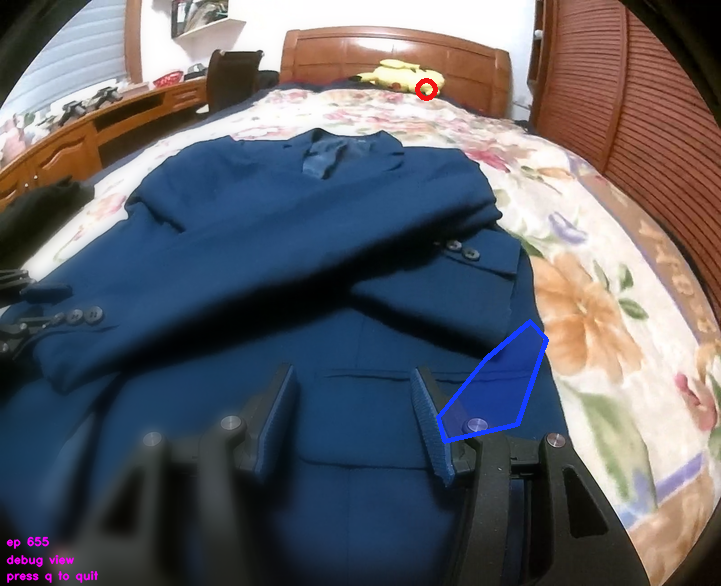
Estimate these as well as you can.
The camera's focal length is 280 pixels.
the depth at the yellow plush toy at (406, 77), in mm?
1117 mm
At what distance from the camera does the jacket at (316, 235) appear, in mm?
168 mm
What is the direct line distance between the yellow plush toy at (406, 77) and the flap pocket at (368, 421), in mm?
1620 mm
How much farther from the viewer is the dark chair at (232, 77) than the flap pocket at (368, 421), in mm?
840 mm
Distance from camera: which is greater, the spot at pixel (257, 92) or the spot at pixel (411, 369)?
the spot at pixel (257, 92)
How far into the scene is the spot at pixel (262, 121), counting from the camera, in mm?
687 mm
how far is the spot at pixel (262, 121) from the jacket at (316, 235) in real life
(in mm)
762 mm
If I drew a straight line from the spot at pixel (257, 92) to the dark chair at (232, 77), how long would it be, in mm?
271 mm
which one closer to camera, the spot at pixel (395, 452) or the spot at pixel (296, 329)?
the spot at pixel (395, 452)
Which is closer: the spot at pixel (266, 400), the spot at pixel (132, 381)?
the spot at pixel (266, 400)
